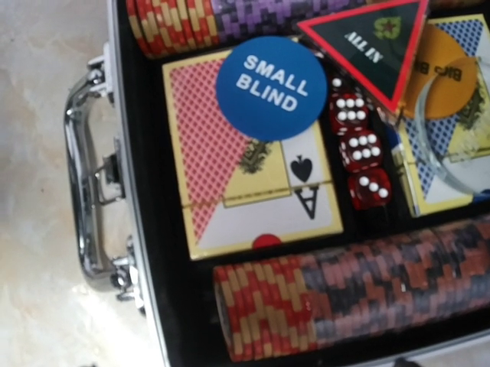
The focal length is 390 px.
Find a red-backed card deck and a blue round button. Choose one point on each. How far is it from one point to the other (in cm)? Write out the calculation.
Red-backed card deck: pixel (253, 194), depth ≈ 16.3 cm
Blue round button: pixel (271, 83), depth ≈ 16.6 cm
Gap across the image ≈ 4.8 cm
Depth gap = 16.6 - 16.3 = 0.3 cm
Straight-line distance = √(gap across the image² + depth gap²) = √(4.8² + 0.3²) = 4.8 cm
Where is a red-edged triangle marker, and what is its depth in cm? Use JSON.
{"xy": [371, 40], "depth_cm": 15.7}
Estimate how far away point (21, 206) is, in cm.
19.8
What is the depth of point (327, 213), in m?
0.16
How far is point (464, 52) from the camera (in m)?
0.16
